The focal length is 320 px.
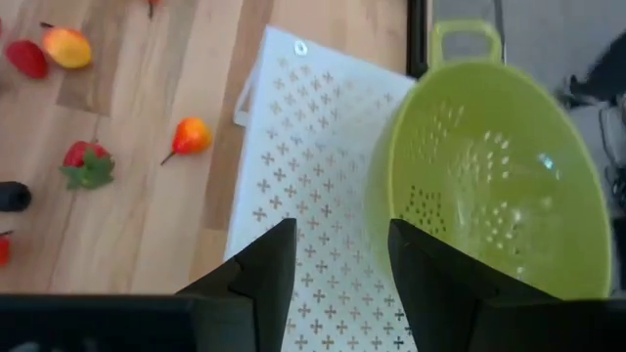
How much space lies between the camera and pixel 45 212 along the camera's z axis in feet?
0.80

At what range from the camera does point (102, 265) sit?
0.25 meters

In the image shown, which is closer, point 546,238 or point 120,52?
point 546,238

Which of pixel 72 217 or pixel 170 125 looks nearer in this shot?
pixel 72 217

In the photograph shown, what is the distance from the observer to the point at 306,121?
0.20 metres

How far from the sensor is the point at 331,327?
17.6 centimetres

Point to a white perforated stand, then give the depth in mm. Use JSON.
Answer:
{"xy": [313, 197], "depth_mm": 187}

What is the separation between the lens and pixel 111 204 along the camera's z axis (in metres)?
0.26

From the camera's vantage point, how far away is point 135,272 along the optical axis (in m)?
0.26

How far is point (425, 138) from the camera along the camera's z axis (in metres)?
0.19

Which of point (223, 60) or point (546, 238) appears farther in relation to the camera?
point (223, 60)

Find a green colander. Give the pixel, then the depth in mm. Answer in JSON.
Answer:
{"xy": [489, 166], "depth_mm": 206}

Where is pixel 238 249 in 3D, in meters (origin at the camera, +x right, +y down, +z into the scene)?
(-0.039, 0.037, 0.165)

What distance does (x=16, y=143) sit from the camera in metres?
0.25

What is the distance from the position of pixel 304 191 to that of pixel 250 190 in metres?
0.03

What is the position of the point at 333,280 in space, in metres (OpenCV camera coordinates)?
(0.011, 0.058, 0.182)

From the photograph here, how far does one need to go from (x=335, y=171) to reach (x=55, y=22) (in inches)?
11.08

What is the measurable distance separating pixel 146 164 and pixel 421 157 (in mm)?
230

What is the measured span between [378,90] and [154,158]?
0.20 metres
